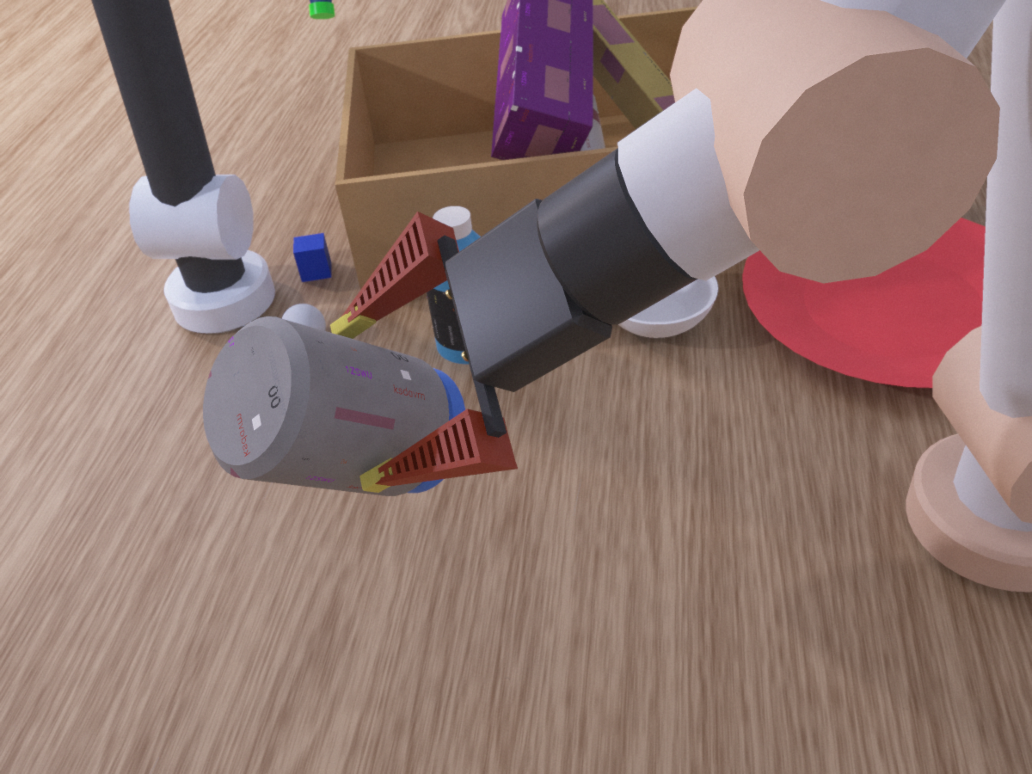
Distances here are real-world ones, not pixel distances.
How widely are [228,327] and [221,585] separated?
11.53 inches

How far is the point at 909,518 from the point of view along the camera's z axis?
2.125ft

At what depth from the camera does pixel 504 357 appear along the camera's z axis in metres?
0.414

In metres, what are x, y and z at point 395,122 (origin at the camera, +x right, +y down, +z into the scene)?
(-0.143, -0.313, 1.103)

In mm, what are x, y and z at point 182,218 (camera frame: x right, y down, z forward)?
(-289, -146, 808)

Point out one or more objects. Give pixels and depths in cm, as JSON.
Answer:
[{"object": "jar", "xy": [319, 407], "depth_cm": 43.5}, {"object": "block", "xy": [312, 257], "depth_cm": 91.1}]

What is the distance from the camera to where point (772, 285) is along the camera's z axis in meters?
0.840

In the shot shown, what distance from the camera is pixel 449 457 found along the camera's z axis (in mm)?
429

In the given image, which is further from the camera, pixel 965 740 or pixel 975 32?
pixel 965 740

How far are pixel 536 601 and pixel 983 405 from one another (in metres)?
0.308

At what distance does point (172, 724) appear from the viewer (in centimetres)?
58.7

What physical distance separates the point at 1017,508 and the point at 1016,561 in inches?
2.02

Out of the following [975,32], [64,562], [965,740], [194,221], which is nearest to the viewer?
[975,32]

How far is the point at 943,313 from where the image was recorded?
0.807m

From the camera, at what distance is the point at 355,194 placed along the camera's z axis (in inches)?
32.82

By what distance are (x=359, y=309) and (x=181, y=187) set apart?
0.391 m

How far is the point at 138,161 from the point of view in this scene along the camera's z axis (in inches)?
45.10

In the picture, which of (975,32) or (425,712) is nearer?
(975,32)
